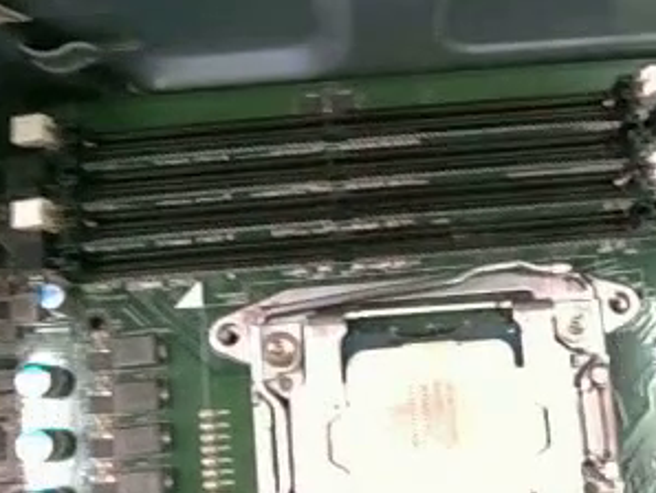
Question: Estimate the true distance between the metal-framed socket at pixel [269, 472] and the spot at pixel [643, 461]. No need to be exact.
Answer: 9 cm

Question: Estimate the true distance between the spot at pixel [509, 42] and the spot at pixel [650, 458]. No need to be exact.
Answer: 11 cm

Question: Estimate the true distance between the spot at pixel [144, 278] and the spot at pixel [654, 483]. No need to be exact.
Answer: 13 cm

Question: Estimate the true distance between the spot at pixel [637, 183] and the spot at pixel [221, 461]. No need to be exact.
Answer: 12 cm

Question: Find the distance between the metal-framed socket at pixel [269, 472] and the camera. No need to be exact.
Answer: 20 cm

